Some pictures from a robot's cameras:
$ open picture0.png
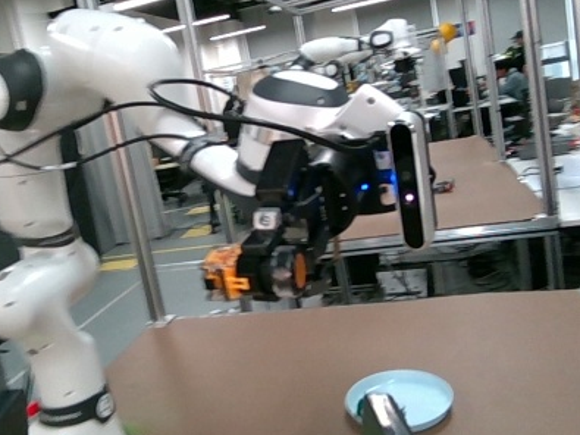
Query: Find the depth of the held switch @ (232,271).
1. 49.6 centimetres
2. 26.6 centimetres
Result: 1
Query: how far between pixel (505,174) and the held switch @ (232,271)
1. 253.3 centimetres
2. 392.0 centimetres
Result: 1
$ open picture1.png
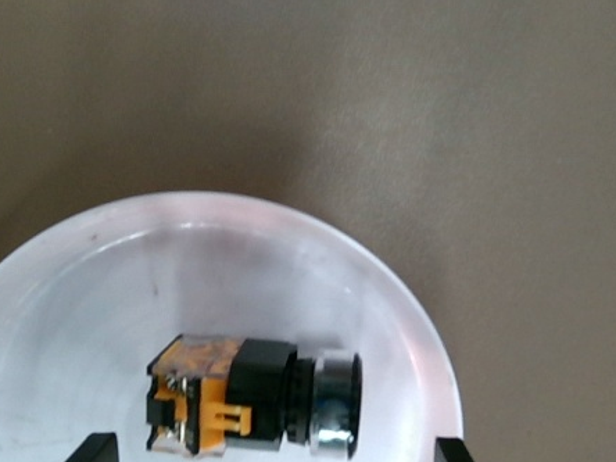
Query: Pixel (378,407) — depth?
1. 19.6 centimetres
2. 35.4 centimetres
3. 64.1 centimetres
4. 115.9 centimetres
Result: 1
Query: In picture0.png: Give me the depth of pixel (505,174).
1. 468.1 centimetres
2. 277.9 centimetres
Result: 2
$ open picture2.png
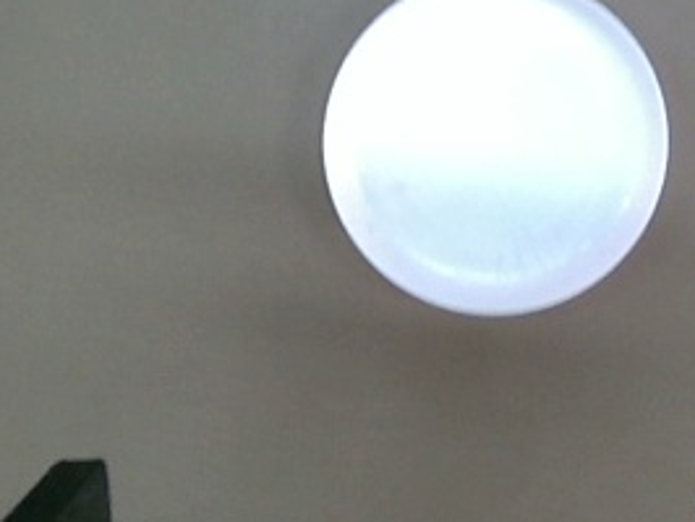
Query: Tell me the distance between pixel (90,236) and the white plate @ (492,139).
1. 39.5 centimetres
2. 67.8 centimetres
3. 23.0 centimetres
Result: 3
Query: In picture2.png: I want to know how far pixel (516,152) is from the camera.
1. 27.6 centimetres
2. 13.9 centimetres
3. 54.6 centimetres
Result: 3
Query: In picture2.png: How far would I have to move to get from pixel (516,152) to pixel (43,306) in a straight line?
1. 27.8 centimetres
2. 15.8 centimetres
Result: 1
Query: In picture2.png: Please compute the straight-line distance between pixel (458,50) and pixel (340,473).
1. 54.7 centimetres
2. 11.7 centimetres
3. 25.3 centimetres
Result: 3
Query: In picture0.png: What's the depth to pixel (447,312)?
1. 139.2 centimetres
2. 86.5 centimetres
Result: 1
